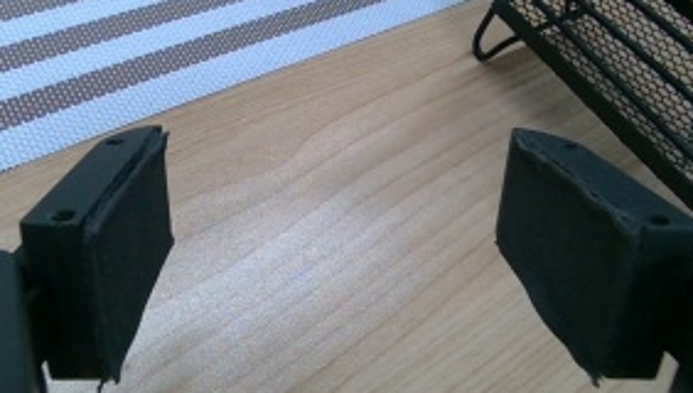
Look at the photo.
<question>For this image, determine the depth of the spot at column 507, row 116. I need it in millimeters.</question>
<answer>211 mm</answer>
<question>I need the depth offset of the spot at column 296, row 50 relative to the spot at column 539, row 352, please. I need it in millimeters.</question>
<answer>35 mm</answer>
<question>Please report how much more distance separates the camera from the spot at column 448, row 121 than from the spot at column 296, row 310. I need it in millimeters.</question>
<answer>49 mm</answer>
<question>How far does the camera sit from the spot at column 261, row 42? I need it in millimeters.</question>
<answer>200 mm</answer>
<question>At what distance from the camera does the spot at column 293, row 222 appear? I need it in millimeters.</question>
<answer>167 mm</answer>
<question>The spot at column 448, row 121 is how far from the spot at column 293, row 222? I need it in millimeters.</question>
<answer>75 mm</answer>
